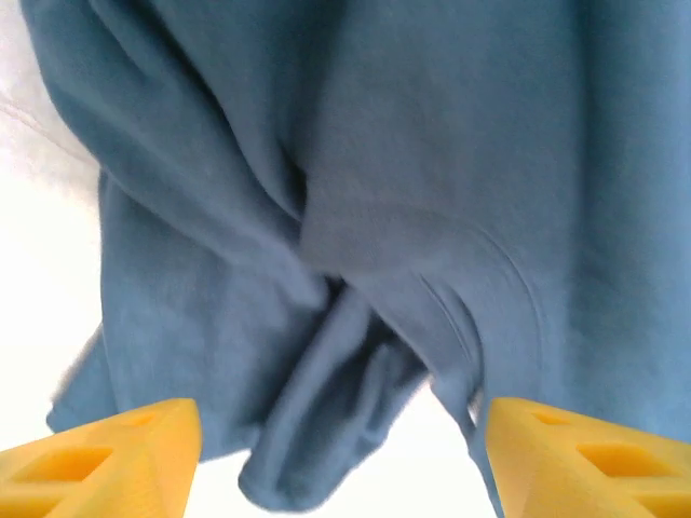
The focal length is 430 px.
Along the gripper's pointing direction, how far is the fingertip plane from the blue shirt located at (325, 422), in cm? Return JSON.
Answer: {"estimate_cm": 5.0}
